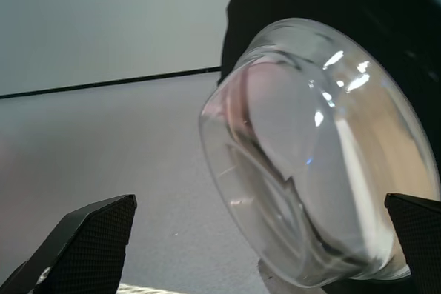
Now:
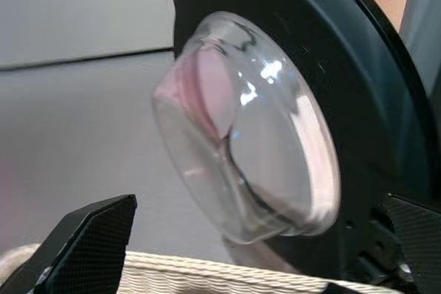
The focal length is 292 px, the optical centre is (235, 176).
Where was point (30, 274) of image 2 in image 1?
on the gripper
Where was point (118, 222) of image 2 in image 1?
on the gripper
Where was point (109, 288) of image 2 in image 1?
on the gripper
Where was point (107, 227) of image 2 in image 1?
on the gripper
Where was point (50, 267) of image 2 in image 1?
on the gripper
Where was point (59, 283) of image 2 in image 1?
on the gripper
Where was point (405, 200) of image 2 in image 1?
on the gripper
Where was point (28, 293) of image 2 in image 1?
on the gripper
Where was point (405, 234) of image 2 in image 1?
on the gripper
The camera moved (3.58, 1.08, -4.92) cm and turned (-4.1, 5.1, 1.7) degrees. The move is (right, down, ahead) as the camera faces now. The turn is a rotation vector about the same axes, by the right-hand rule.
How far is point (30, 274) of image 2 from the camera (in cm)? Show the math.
Same point in image 1: it moves with the camera, so can't triangulate
Estimated depth ~ 6.2 cm
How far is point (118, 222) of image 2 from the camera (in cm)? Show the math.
Same point in image 1: it moves with the camera, so can't triangulate
Estimated depth ~ 9.3 cm
